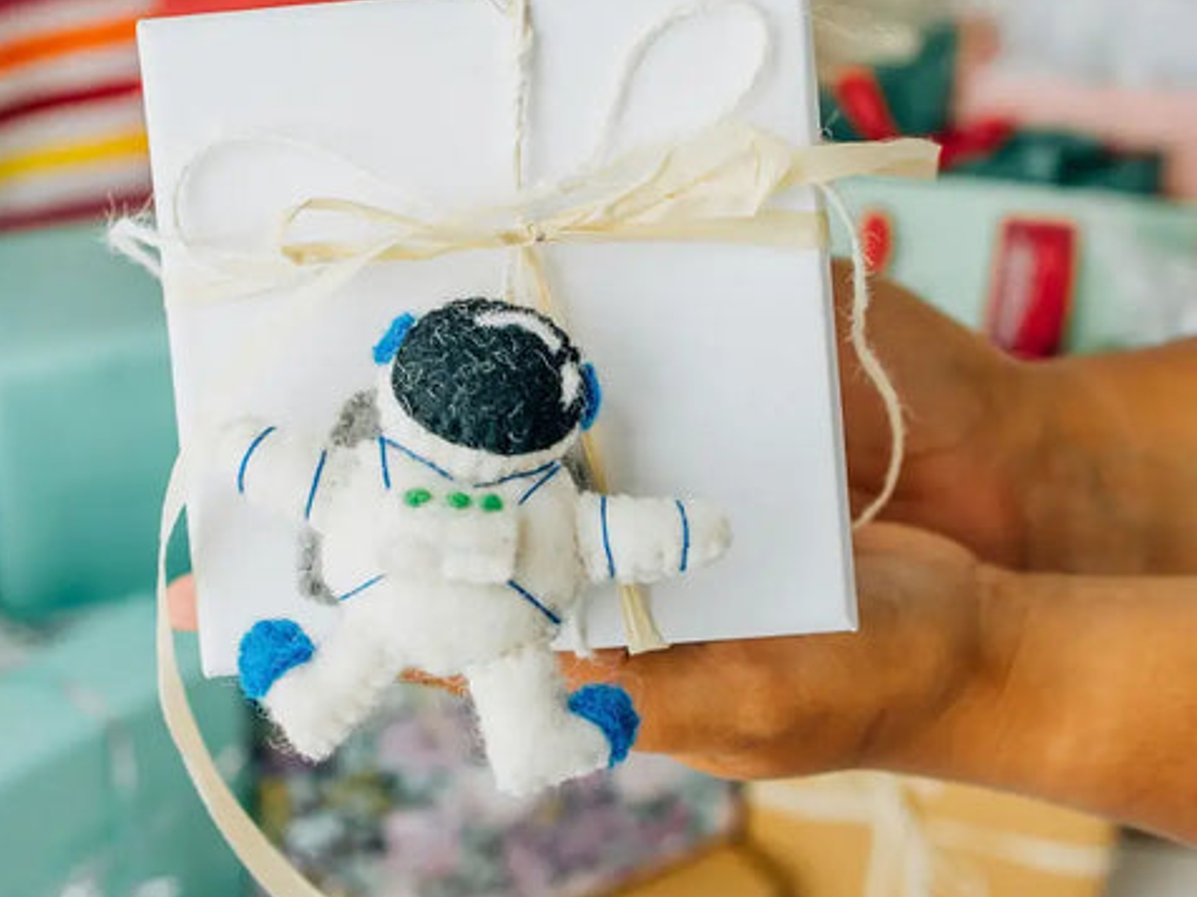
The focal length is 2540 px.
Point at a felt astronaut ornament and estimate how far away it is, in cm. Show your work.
Location: (461, 541)
Opposite edges: (471, 300), (501, 787)
Apparent size = sqrt((501 - 471)**2 + (787 - 300)**2) = 488 px
Physical size ~ 9.6 cm
Distance from the camera = focal length * physical size / apparent size = 2540 * 9.6 / 488 = 50.0 cm
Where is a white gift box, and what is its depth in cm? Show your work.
Location: (624, 305)
Opposite edges: (147, 89), (836, 420)
Apparent size = sqrt((836 - 147)**2 + (420 - 89)**2) = 764 px
Physical size ~ 15.9 cm
Distance from the camera = focal length * physical size / apparent size = 2540 * 15.9 / 764 = 52.9 cm
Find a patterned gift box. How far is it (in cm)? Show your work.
Location: (463, 837)
Opposite edges: (287, 853), (735, 807)
Apparent size = sqrt((735 - 287)**2 + (853 - 807)**2) = 450 px
Physical size ~ 13.8 cm
Distance from the camera = focal length * physical size / apparent size = 2540 * 13.8 / 450 = 77.9 cm
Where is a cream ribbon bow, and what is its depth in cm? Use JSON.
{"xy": [519, 224], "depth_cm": 52.4}
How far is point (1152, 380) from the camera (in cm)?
67.8
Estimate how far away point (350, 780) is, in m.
0.776
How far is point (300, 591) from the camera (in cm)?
53.0
